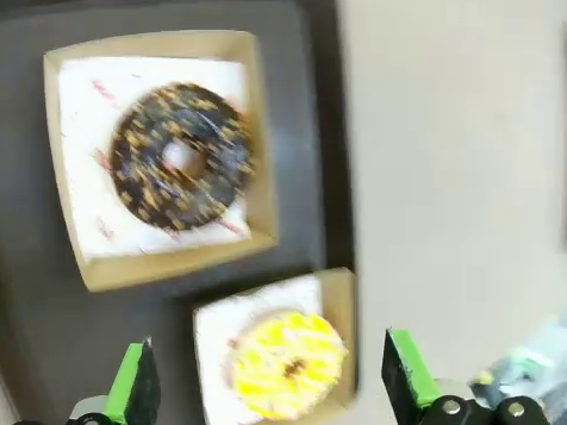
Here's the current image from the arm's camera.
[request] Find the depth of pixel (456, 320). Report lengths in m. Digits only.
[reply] 0.480
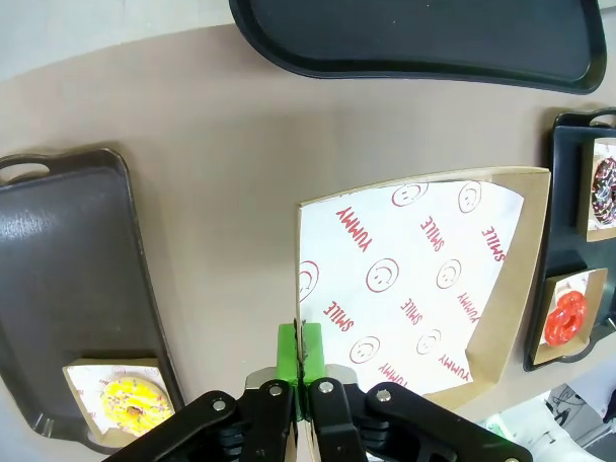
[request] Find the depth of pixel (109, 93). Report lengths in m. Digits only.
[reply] 0.314
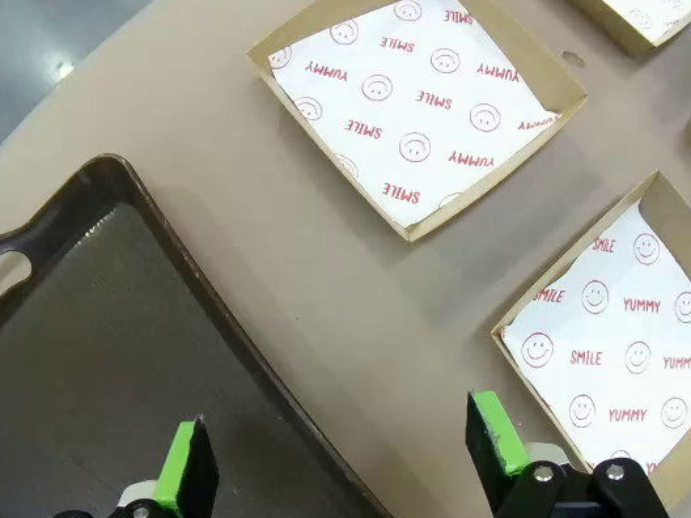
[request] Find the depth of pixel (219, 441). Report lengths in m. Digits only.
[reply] 0.236
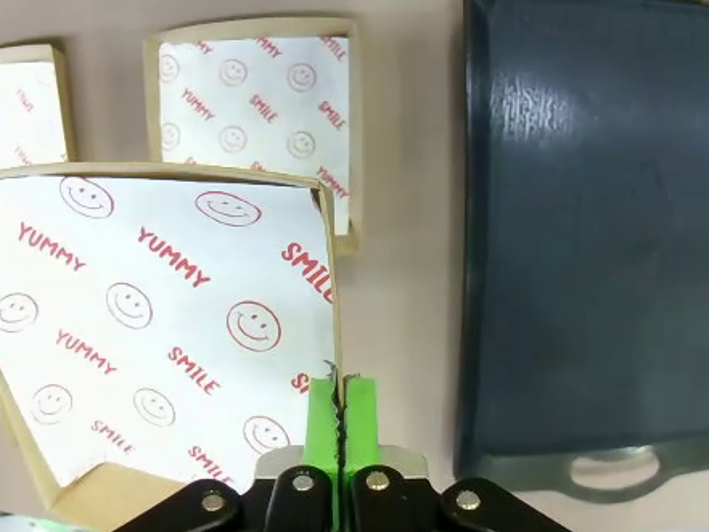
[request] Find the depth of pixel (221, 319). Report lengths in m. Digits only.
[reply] 0.159
